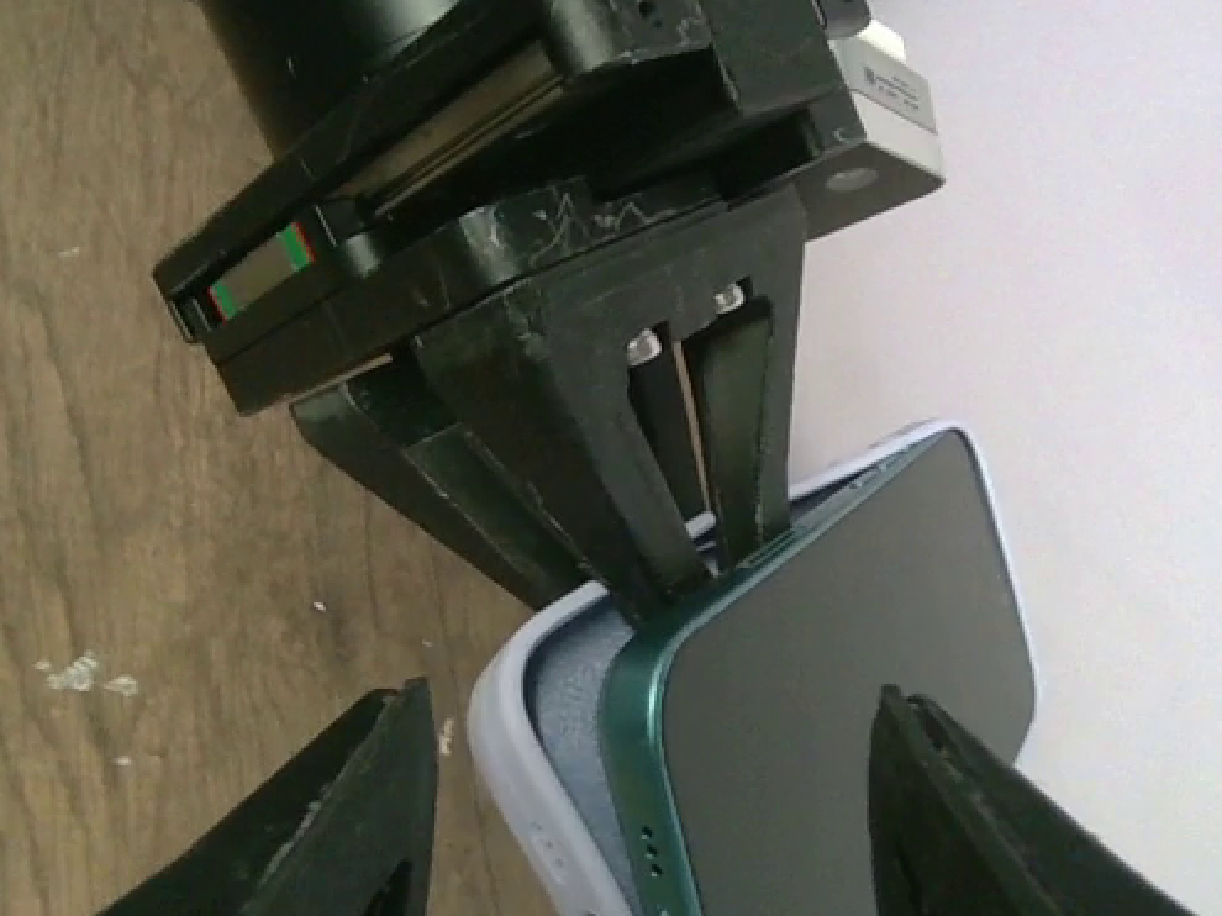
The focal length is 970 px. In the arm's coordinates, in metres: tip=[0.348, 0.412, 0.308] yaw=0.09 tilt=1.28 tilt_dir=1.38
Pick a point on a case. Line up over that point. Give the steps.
Case: pixel (522, 724)
Spot straight below the gripper: (517, 818)
Gap right in the picture ≈ -0.001 m
Gap up in the picture ≈ 0.011 m
Picture right, in the arm's axes = (cos(yaw), sin(yaw)) = (cos(0.09), sin(0.09)) = (0.996, 0.090)
Picture up, in the arm's axes = (-sin(yaw), cos(yaw)) = (-0.090, 0.996)
Move = gap right * picture right + gap up * picture up = -0.001 * (0.996, 0.090) + 0.011 * (-0.090, 0.996) = (-0.002, 0.011) m
Goal = tip + move = (0.348, 0.412) + (-0.002, 0.011) = (0.346, 0.423) m
Length of the move = sqrt((-0.002)^2 + 0.011^2) = 0.011 m
Lined up before moving (within 0.02 m)? 0.011 < 0.02, so yes
